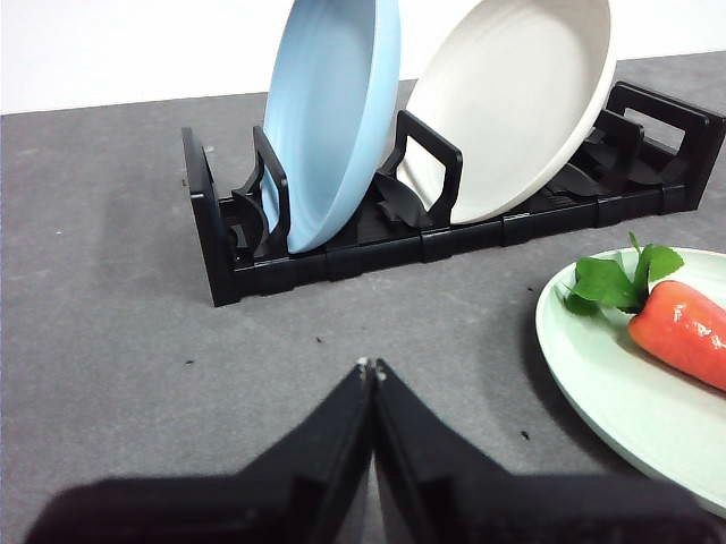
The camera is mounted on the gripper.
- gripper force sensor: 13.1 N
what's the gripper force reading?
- The gripper force sensor reads 13.1 N.
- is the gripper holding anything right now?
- No, nothing in it.
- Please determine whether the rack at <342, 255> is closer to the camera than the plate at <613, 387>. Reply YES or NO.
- NO
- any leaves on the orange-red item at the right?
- Yes, it has green leaves at one end.
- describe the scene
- A black rack holding a light blue dish and an off-white dish sits on a dark grey surface. At the right, a pale green plate holds a carrot-like item with green leaves. The dark gripper jaws show at the bottom of the view.
